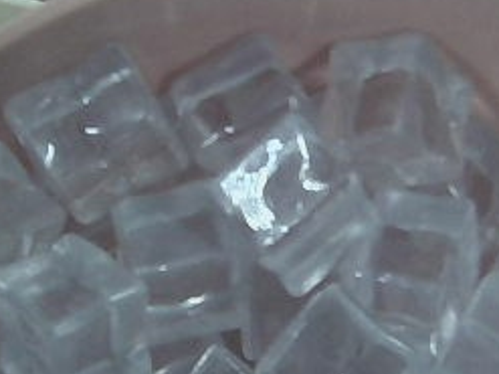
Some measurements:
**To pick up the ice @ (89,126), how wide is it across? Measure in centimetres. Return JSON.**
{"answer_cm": 2.4}

